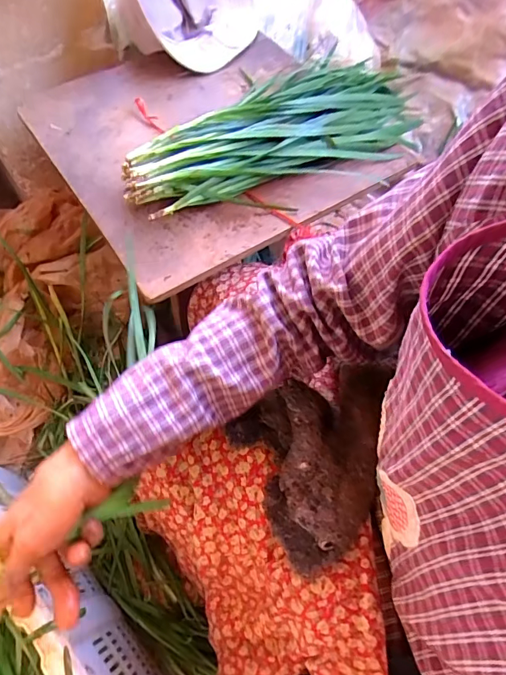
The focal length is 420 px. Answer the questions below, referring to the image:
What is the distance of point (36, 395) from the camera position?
0.764m

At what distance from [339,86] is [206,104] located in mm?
219

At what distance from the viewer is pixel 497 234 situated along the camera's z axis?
188 millimetres

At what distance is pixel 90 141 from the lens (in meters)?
0.644

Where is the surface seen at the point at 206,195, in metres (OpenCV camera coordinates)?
(-0.060, -0.178, 0.542)

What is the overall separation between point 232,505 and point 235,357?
0.159 metres

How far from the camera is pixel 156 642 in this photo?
60.9 cm

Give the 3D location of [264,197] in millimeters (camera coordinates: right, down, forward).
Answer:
(15, -185, 572)

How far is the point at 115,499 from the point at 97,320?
61.4 centimetres

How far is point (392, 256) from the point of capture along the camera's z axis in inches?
10.47

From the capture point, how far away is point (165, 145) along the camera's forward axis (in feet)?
1.766

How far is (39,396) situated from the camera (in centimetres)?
76.6

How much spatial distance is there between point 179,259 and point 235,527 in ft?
1.044

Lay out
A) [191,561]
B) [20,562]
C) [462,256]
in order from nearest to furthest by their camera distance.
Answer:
[462,256]
[20,562]
[191,561]

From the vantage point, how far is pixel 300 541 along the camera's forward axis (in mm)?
345

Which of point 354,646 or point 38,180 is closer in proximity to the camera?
point 354,646

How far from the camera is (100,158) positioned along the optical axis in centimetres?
63.2

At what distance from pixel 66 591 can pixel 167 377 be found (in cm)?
18.5

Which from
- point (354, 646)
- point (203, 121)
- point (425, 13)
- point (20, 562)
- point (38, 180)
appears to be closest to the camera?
point (20, 562)

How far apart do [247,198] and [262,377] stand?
1.045 ft

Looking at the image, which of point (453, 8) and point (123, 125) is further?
point (453, 8)

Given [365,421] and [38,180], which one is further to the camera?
[38,180]

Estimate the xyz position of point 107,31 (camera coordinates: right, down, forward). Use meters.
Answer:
(-0.282, -0.587, 0.838)
